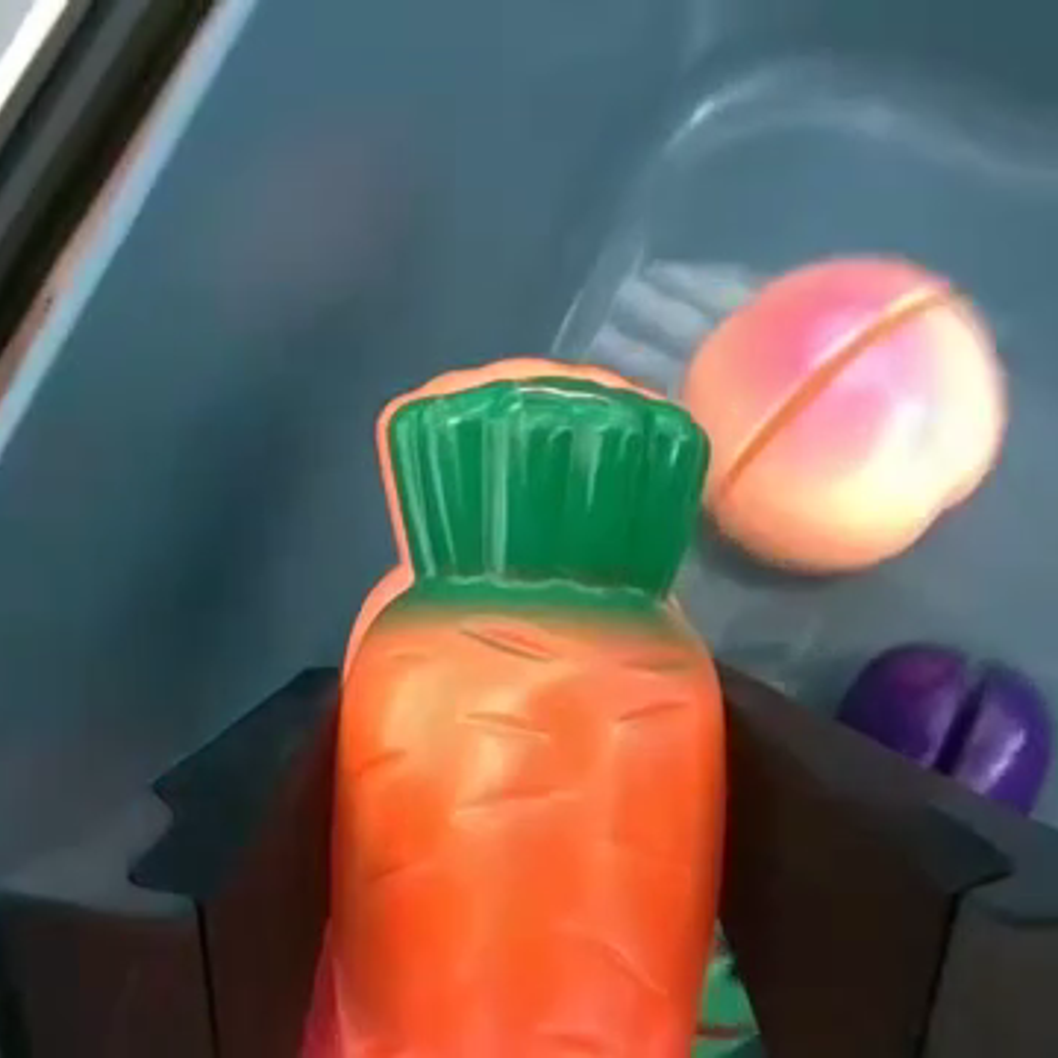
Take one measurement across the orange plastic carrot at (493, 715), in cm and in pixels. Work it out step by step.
Real span ≈ 3.6 cm
Endpoints: (339, 701), (722, 738)
Apparent span = √((722 - 339)² + (738 - 701)²) = 385 px
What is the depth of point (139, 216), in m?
0.105
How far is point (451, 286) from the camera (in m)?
0.163
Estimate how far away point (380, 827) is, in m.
0.085
